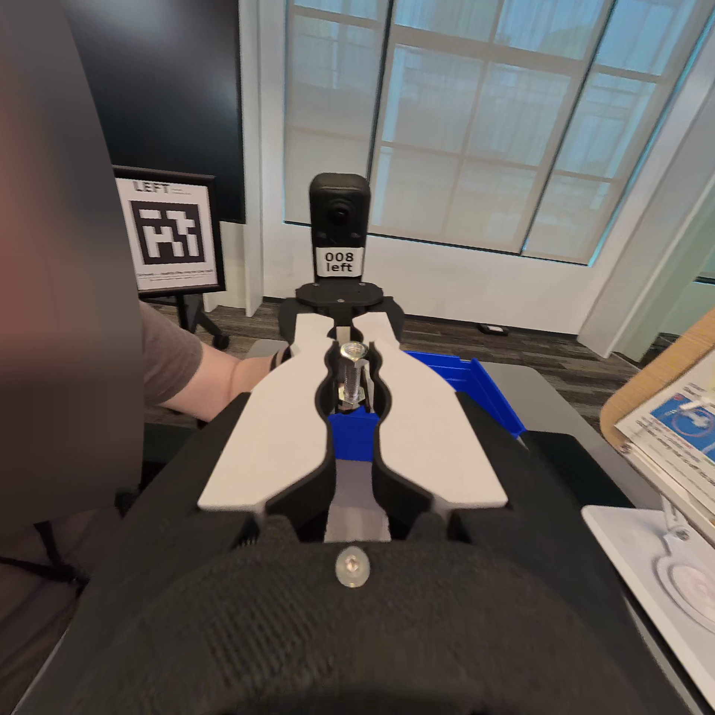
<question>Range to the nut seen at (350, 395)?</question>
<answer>15.3 cm</answer>
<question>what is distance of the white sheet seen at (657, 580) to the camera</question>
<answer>36.6 cm</answer>
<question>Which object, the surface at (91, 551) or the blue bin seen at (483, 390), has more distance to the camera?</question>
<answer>the blue bin seen at (483, 390)</answer>
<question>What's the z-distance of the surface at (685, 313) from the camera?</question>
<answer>313.7 cm</answer>
